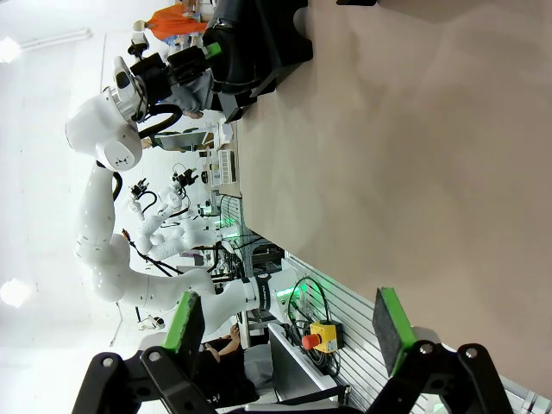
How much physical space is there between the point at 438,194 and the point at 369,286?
18.2cm

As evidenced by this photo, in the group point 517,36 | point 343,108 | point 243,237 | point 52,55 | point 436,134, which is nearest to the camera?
point 517,36

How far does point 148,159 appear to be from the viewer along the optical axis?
4.946 m

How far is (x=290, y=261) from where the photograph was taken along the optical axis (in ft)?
3.681

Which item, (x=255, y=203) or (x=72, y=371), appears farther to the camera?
(x=72, y=371)

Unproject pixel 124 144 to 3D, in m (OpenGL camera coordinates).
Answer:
(-0.285, 0.129, -0.530)

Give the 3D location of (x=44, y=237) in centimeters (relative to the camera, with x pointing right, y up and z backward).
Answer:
(-409.0, -43.1, -443.4)

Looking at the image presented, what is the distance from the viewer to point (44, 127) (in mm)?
4379

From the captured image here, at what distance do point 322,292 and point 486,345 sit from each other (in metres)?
0.677

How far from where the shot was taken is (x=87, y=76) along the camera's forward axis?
15.052 feet

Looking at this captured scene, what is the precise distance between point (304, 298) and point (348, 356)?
11.61 inches

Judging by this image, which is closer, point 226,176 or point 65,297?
point 226,176

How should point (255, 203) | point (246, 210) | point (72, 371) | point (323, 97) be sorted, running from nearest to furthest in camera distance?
point (323, 97) → point (255, 203) → point (246, 210) → point (72, 371)

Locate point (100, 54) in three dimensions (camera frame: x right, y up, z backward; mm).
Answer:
(-3272, 2941, -4640)

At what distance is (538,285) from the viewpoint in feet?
0.560

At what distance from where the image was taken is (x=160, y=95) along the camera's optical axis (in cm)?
54.4

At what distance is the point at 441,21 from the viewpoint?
23.1 cm

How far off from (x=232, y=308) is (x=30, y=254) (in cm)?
544.8

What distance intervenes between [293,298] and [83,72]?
580.2cm

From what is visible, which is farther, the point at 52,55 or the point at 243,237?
the point at 52,55

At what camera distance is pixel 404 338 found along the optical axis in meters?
0.097

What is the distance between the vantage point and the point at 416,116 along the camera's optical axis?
0.968ft

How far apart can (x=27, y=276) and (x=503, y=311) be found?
6353 mm
